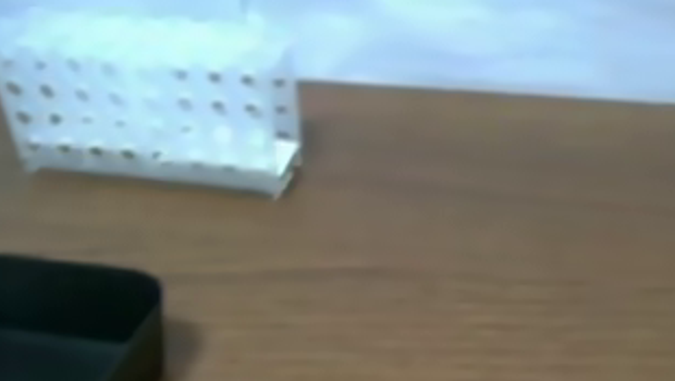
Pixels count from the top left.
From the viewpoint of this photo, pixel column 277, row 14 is 0.619 m away.
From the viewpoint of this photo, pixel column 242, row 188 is 0.478 m away.
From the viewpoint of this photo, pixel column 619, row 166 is 0.489 m away.
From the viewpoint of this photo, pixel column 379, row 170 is 0.498 m away.
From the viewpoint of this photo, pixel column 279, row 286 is 0.392 m away.
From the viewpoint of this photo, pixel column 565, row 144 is 0.520 m away.
